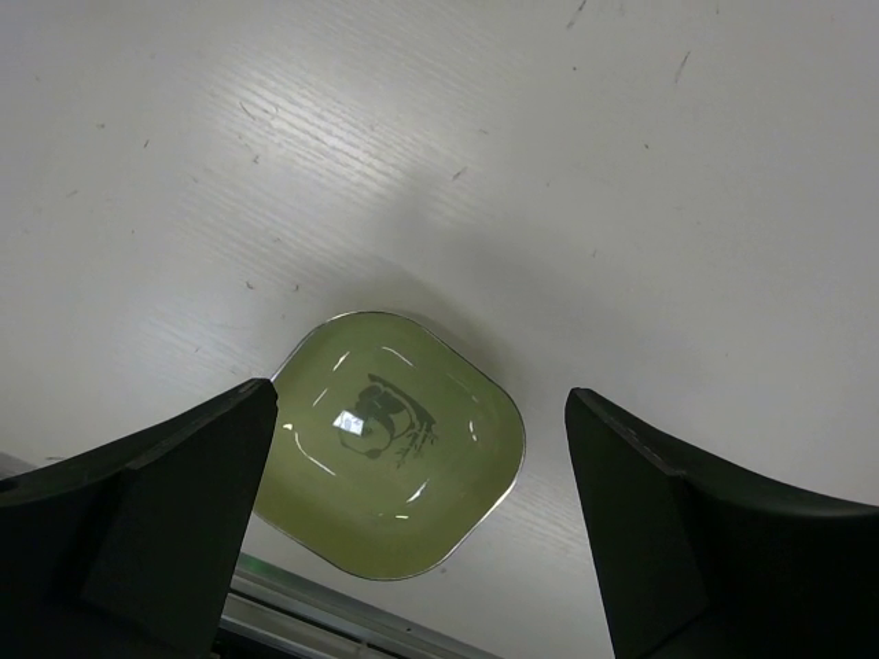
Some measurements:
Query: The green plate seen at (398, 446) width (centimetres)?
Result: 14.4 cm
